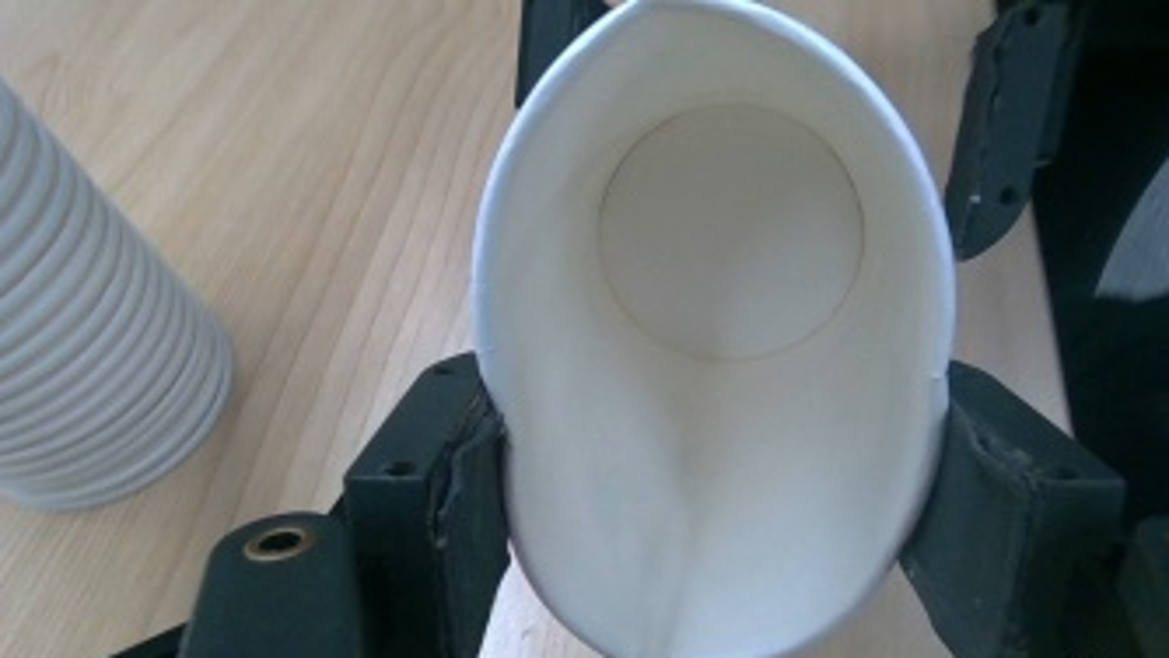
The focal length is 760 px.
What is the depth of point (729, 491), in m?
0.113
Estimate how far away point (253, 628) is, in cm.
6.3
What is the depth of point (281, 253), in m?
0.250
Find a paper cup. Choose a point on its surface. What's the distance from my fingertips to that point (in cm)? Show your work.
Where the fingertips would meet: at (718, 433), depth ≈ 11.2 cm
Paper cup: at (715, 281), depth ≈ 13.0 cm
Forward = object depth − fingertip depth = 13.0 − 11.2 = 1.8 cm
Right of the fingertips ≈ 0.1 cm
Down from the fingertips ≈ -2.6 cm
Distance = √(forward² + right² + down²) = √(1.8² + 0.1² + (-2.6)²) = 3.2 cm
